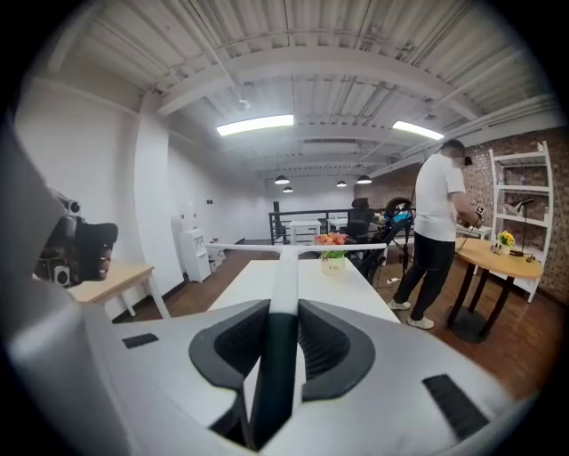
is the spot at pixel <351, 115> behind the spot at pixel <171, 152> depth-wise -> Yes
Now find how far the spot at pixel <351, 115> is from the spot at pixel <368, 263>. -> Looks like 3.13m.
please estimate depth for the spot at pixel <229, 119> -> 2.21m.
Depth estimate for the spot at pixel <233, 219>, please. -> Depth: 3.83m.
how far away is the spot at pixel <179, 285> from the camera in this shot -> The camera is 1.65m from the spot at pixel <179, 285>.
